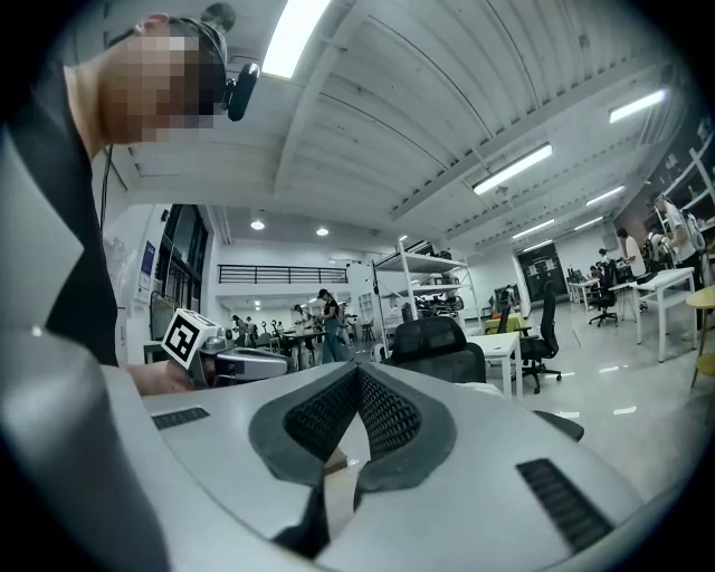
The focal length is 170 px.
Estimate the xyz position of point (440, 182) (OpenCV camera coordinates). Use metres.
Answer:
(1.181, -1.388, 2.103)

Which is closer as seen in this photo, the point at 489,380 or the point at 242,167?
the point at 242,167

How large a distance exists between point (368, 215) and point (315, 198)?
3.019 feet

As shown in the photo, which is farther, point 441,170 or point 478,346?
point 441,170

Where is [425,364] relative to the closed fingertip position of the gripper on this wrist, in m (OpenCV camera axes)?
(0.331, 0.370, 0.635)

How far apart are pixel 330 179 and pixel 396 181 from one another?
93.8 cm

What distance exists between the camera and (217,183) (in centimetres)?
151.0

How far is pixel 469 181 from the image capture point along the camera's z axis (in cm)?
222.5

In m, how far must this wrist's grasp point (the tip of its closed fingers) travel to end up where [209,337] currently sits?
0.231

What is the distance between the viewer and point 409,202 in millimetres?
2613

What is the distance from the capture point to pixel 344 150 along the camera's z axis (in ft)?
5.286

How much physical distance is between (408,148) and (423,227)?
210.8cm

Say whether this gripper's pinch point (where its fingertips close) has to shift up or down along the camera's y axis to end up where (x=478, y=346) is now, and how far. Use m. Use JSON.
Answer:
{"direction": "down", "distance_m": 0.290}

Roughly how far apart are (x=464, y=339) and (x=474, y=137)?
7.566ft

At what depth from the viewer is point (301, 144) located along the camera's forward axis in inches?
56.71

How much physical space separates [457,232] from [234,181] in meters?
4.599

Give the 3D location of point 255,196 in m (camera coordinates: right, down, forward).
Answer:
(-1.272, -1.014, 1.756)

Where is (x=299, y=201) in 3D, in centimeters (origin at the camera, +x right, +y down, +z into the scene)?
(-78.1, -101.9, 204.9)

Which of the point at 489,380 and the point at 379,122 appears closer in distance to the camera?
the point at 379,122

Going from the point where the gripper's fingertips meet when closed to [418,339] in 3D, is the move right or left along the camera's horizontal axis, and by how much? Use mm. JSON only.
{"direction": "right", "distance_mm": 293}

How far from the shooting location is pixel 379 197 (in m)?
2.519

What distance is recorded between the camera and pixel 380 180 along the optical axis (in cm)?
215.6

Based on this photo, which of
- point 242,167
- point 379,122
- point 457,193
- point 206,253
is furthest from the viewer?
point 206,253

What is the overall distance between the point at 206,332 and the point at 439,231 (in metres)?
4.505

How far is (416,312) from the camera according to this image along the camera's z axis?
1.859 m

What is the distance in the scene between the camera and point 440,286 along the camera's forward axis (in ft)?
7.723

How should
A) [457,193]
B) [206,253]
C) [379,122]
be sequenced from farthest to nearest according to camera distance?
[206,253], [457,193], [379,122]
